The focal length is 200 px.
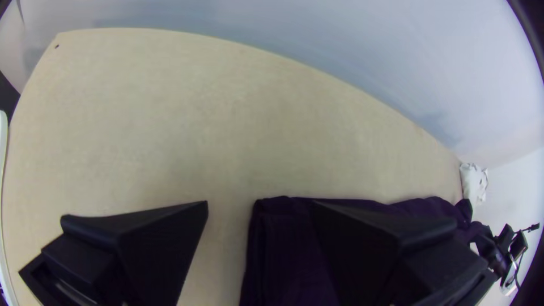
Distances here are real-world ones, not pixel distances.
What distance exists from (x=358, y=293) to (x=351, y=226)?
3.0cm

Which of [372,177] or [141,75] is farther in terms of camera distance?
[372,177]

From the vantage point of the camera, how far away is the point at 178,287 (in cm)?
7.2

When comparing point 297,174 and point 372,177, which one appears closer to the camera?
point 297,174

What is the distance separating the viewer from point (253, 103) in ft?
0.54

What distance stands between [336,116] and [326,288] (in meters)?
0.17

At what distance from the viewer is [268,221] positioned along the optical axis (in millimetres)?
139

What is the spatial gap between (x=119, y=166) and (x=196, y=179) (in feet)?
0.20

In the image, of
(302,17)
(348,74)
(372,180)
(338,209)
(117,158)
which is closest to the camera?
(338,209)

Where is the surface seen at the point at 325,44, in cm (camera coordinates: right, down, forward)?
(12.0, -20.1, 29.4)

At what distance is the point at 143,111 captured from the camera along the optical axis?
13.2 cm

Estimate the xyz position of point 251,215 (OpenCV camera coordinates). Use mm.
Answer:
(-5, 43, 140)

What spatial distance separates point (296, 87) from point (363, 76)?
271 mm

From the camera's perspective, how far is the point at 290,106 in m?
0.18

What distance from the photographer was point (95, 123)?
11.5 centimetres

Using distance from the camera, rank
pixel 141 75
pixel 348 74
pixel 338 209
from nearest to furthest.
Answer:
pixel 338 209 < pixel 141 75 < pixel 348 74

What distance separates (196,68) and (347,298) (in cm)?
19.7

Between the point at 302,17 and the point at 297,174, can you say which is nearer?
the point at 297,174

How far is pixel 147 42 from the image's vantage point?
14.8 centimetres

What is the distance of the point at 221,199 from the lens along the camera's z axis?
13.6cm

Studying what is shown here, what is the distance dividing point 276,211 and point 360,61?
1.125ft

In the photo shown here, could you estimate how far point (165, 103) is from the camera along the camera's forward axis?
0.14m

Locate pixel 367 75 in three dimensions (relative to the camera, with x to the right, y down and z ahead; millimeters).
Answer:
(233, -175, 345)
